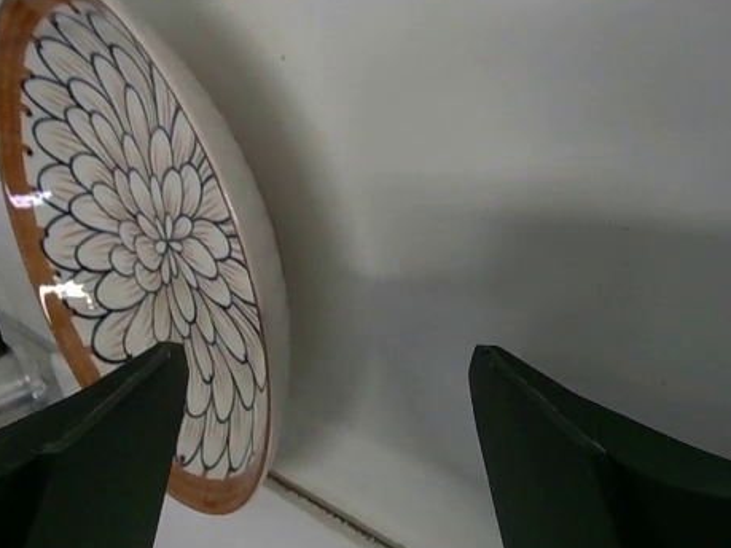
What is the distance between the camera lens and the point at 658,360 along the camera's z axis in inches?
5.04

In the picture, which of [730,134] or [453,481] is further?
[453,481]

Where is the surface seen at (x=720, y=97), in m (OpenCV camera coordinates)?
(0.058, -0.029, 0.105)

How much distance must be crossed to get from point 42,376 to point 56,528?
0.453 m

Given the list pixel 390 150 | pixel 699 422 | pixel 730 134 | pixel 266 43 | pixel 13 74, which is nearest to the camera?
pixel 730 134

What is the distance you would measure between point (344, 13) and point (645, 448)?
122mm

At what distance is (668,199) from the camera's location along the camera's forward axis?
4.57 inches

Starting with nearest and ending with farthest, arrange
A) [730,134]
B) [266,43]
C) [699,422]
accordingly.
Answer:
[730,134] < [699,422] < [266,43]

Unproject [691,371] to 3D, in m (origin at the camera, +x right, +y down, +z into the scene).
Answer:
(0.063, 0.019, 0.124)

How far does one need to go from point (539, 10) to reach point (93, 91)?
19.1cm

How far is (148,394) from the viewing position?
11.8 cm

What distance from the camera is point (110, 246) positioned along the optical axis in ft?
0.952

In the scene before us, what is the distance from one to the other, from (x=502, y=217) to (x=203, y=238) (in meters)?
0.122

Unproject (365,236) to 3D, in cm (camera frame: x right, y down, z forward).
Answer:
(0.0, -1.1, 17.8)

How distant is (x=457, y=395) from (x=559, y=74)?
0.088 m

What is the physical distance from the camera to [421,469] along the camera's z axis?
0.193 m

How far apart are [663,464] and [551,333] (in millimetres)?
67

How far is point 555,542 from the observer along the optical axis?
3.72 inches

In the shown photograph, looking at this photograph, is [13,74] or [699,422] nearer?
[699,422]

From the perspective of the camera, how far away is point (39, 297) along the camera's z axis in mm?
305

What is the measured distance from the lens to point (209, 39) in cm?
20.0

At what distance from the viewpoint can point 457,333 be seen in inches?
6.47

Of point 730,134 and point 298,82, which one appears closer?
point 730,134
